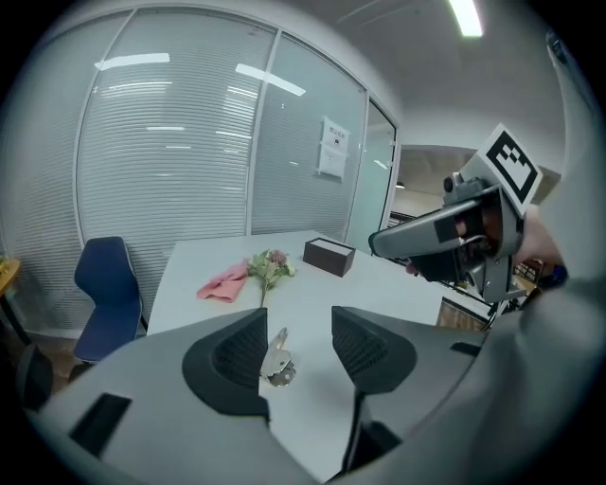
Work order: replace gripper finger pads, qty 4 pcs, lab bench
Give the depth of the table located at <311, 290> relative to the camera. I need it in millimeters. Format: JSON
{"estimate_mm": 463}
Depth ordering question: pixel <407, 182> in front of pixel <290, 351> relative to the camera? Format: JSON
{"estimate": false}
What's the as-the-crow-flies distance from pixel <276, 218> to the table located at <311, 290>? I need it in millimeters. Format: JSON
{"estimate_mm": 684}
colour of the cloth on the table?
Pink
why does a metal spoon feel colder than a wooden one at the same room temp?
Metal conducts heat away from your hand faster than wood does.
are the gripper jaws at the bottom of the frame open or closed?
The jaws are open, with a gap between them.
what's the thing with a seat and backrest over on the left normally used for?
It's a chair, used for sitting on.
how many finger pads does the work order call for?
4 pcs
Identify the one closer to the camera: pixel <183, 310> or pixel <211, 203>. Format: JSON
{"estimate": "pixel <183, 310>"}
